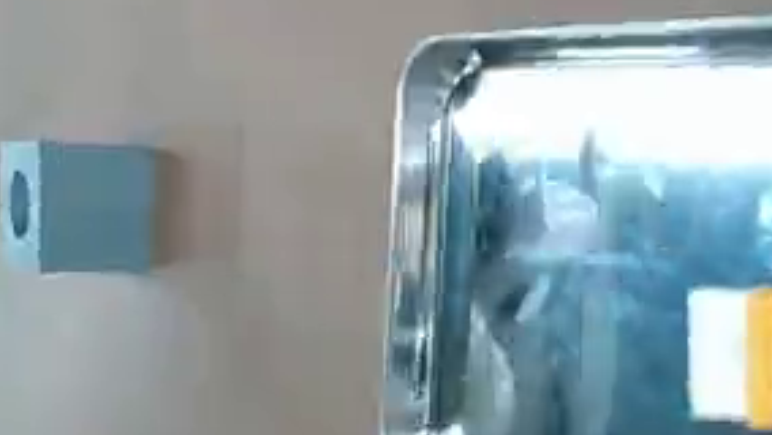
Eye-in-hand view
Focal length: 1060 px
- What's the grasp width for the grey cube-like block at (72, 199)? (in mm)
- My estimate is 112 millimetres.
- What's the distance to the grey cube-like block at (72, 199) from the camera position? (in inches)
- That's 28.3 inches.
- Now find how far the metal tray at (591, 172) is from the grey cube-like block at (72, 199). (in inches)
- Approximately 17.9 inches.
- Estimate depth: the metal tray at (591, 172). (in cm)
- 40.4 centimetres from the camera.
